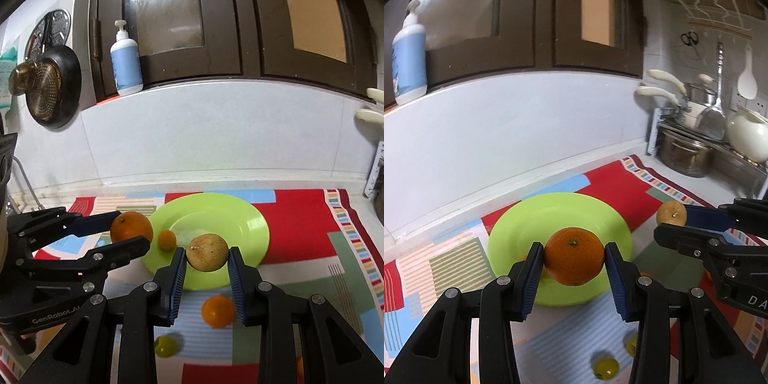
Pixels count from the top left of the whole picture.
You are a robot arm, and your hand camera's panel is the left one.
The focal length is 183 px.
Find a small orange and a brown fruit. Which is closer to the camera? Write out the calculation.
Small orange: at (166, 240), depth ~ 27.5 cm
Brown fruit: at (208, 252), depth ~ 10.4 cm
Compare the depths: 10.4 < 27.5
Closer: brown fruit
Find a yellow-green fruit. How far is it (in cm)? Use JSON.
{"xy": [165, 346], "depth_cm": 14.8}
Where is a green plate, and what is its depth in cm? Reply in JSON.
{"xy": [245, 222], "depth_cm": 31.5}
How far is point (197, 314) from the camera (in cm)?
20.1
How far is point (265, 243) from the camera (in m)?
0.263
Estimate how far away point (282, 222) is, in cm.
31.9
